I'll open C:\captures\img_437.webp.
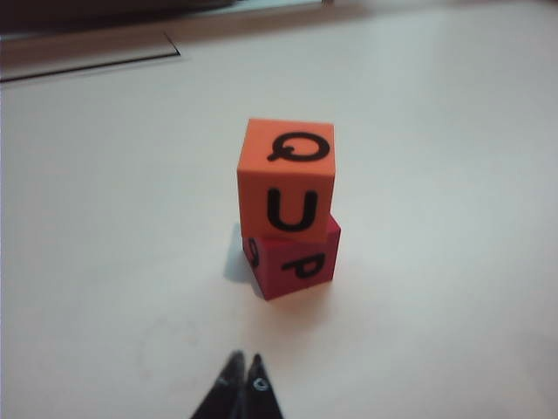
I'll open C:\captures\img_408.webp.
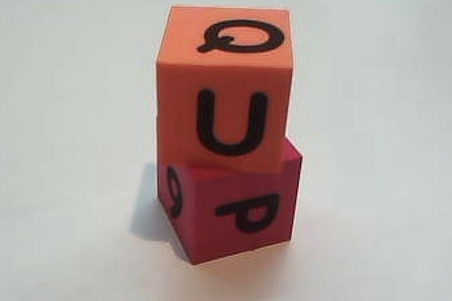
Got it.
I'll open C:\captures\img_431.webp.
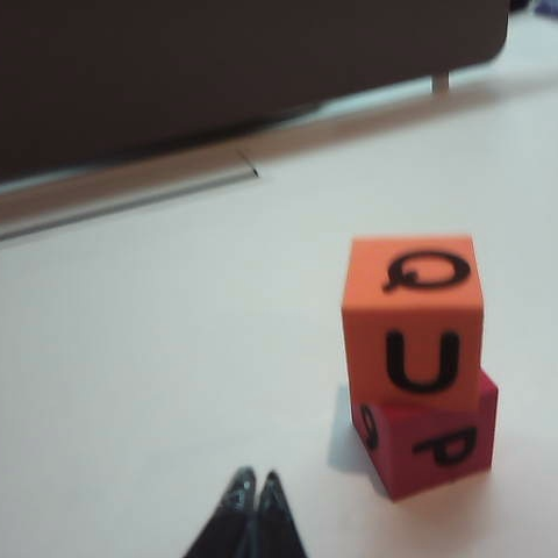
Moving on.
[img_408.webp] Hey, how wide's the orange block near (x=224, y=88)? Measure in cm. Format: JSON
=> {"value_cm": 5}
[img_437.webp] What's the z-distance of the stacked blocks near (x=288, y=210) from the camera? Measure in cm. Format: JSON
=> {"value_cm": 22}
